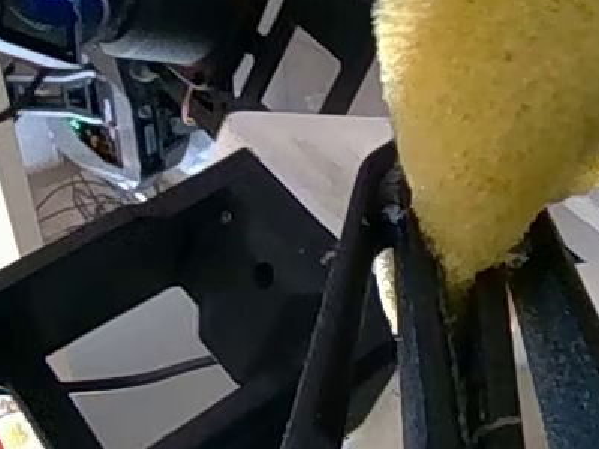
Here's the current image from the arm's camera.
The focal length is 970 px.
> Does the point at column 232, row 422 fall at a range of less than 7 inches from the camera? (yes/no)
no
> From the camera's viewpoint, is the point at column 262, row 258 closer in than the point at column 9, row 18? (yes/no)
yes
> i need the depth for the point at column 119, row 334
Use inches. Reply in plain English.
It's roughly 13.3 inches from the lens.
> need distance the point at column 208, row 39 to the point at column 41, row 376
Use inches. Reply in plain English.
Straight line: 14.7 inches.
> Any idea how far the point at column 262, row 258 is from the point at column 137, row 136 (inches)? Reply in plain English.
Roughly 91.6 inches in a straight line.
> I'm trying to figure out if the point at column 41, row 376 or the point at column 137, row 136 is closer to the camera. Which? Reply in plain English.
The point at column 41, row 376.
> what depth is the point at column 208, row 39 at
Use inches. Reply in plain English.
About 25.2 inches.
